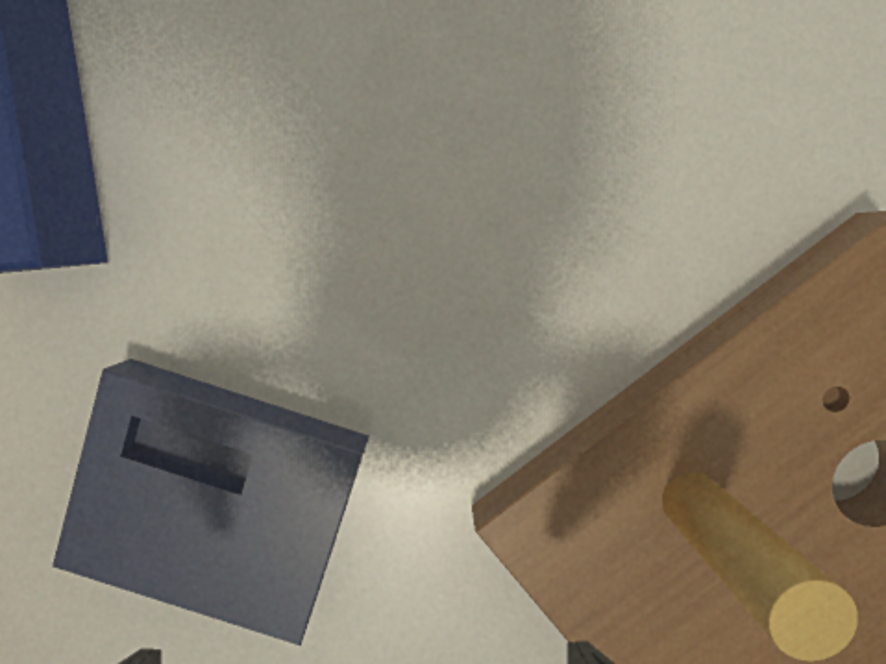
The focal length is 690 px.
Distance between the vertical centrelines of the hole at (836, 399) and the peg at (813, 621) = 4 cm
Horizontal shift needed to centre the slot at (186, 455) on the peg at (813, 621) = 13 cm
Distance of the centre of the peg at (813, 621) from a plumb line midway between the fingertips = 8 cm
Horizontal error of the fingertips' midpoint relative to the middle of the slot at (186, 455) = 6 cm
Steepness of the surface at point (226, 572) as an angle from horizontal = 0 degrees
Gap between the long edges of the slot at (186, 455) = 1 cm
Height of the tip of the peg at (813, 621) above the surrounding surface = 6 cm
